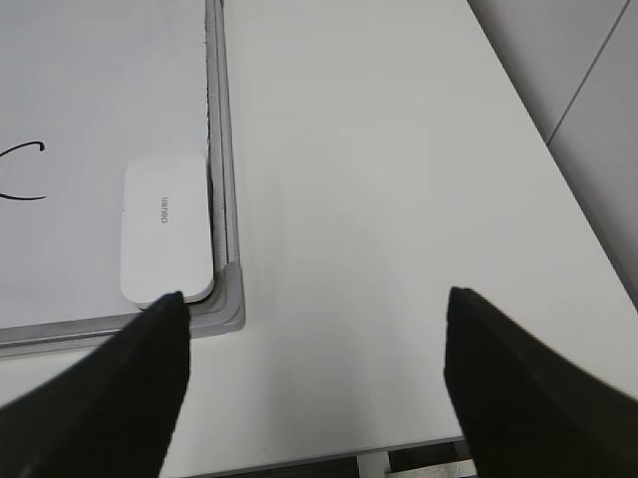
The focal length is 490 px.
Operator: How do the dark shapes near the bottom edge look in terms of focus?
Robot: Blurry and out of focus
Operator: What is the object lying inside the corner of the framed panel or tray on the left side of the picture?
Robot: It is a flat rectangular box-like object with rounded corners and small lettering on it.
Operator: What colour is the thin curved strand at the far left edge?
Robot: Black
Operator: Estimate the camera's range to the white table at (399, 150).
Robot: Around 451 mm.
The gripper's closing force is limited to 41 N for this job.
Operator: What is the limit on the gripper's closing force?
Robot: 41 N
